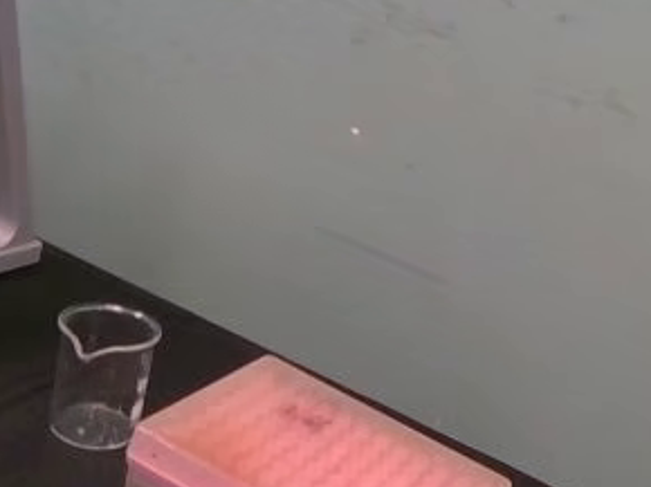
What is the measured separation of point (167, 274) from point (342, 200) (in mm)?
202

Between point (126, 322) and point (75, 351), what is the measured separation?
34 mm

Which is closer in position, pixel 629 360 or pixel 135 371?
pixel 135 371

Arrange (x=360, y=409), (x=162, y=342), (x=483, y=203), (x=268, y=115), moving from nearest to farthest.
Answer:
(x=360, y=409) < (x=162, y=342) < (x=483, y=203) < (x=268, y=115)

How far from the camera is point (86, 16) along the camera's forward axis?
829 millimetres

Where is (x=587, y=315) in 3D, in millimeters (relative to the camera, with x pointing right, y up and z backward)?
(201, -55, -662)

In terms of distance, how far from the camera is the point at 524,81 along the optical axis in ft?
2.14

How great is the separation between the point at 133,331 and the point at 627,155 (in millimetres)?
394

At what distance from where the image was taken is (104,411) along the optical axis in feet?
1.21

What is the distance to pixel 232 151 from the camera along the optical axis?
78.7 centimetres

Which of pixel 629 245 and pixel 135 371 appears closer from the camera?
pixel 135 371

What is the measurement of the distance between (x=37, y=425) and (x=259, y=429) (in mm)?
114

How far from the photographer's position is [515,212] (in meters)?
0.67

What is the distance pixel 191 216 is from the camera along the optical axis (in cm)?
82.4

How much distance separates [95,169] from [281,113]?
8.20 inches

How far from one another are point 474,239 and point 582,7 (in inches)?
7.43

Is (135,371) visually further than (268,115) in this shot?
No

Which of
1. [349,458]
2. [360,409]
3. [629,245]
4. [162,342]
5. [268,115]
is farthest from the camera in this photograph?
[268,115]

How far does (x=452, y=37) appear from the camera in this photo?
2.203 ft

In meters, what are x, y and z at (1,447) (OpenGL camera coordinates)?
(-0.127, -0.082, -0.366)

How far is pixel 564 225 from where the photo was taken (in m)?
0.66

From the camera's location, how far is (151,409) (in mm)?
415

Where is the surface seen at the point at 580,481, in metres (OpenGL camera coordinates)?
(0.208, -0.195, -0.690)
